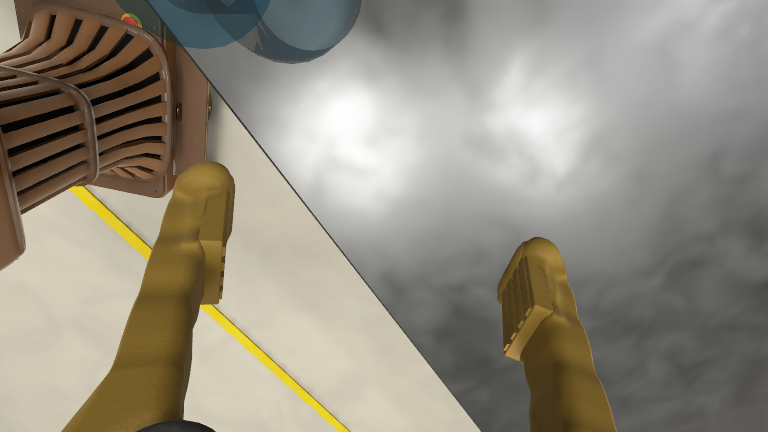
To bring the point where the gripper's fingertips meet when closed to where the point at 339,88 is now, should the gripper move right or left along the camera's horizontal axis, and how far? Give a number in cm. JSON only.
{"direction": "left", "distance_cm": 3.2}

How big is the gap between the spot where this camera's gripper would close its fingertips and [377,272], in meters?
0.242

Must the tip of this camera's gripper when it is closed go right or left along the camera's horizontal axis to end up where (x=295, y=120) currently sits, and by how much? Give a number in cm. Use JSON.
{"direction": "left", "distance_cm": 6.9}

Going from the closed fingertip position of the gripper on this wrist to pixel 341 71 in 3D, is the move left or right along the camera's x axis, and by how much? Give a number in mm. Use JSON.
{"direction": "left", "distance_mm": 30}

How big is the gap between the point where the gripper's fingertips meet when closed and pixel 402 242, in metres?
0.222

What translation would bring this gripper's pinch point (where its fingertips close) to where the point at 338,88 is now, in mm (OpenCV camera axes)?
(-33, -105, 150)

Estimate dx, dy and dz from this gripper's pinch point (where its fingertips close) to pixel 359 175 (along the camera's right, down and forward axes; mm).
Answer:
(-19, -42, 185)

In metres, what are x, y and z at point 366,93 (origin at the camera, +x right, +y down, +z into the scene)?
(-0.014, -0.096, 0.288)

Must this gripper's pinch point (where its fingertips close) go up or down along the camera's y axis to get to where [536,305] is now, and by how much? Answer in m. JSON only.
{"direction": "down", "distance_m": 0.019}

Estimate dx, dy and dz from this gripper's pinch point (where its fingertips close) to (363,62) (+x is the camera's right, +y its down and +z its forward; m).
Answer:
(-0.013, -0.122, 0.141)

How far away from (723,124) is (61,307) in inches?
82.36

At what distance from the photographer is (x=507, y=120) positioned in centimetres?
30.1

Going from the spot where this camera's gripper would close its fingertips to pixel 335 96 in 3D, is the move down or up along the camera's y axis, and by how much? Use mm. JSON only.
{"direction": "up", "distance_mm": 100}

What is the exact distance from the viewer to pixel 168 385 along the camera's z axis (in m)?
0.060

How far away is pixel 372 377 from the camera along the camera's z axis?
1.804 metres

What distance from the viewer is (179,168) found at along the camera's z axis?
43.92 inches

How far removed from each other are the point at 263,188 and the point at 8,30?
81.2cm

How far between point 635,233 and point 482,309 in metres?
0.167

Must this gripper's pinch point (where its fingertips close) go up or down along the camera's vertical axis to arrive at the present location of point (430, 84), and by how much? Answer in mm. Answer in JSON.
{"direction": "up", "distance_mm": 109}

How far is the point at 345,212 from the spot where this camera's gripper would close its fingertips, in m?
0.206
